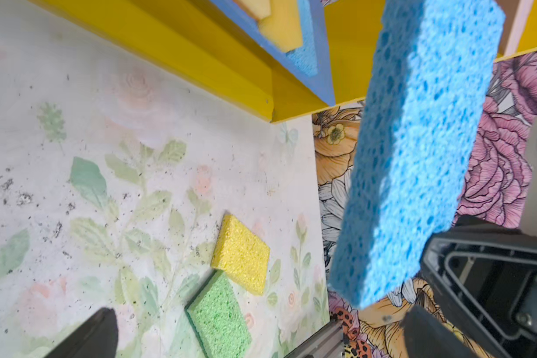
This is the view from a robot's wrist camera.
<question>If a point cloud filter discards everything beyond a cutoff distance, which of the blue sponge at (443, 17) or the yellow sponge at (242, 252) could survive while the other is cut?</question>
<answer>the blue sponge</answer>
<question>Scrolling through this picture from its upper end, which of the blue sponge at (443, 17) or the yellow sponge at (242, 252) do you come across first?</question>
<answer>the blue sponge</answer>
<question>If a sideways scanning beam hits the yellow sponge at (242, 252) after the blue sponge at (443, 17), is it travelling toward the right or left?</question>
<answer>left</answer>
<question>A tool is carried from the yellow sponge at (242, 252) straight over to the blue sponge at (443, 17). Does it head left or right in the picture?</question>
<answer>right</answer>
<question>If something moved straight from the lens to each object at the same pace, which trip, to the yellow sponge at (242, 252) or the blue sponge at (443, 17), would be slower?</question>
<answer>the yellow sponge</answer>
